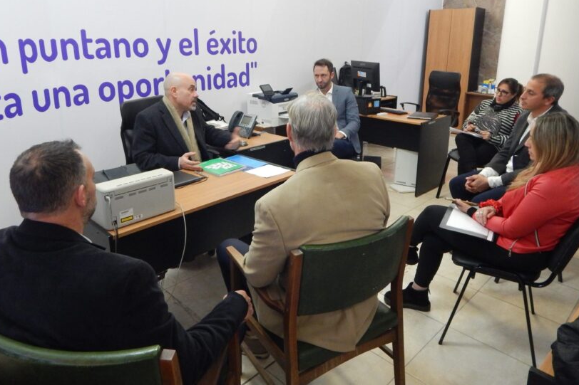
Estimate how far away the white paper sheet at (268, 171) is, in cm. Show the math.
Edges: (245, 172), (290, 170)
True size parallel to the image plane ≈ 27.4 cm
Size in the image = sqrt((290 - 245)^2 + (172 - 170)^2) = 45 px
Focal length ≈ 400 px
Depth = focal length * true size / size in the image = 400 * 27.4 / 45 = 243.6 cm
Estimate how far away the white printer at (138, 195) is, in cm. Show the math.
Edges: (91, 217), (175, 196)
True size parallel to the image plane ≈ 38.1 cm
Size in the image = sqrt((175 - 91)^2 + (217 - 196)^2) = 87 px
Depth = focal length * true size / size in the image = 400 * 38.1 / 87 = 175.2 cm
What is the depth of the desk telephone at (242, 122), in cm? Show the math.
Edges: (230, 118), (254, 128)
True size parallel to the image plane ≈ 21.6 cm
Size in the image = sqrt((254 - 230)^2 + (128 - 118)^2) = 26 px
Depth = focal length * true size / size in the image = 400 * 21.6 / 26 = 332.3 cm
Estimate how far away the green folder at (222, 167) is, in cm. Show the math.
Edges: (200, 164), (244, 167)
True size parallel to the image plane ≈ 27.6 cm
Size in the image = sqrt((244 - 200)^2 + (167 - 164)^2) = 44 px
Depth = focal length * true size / size in the image = 400 * 27.6 / 44 = 250.9 cm
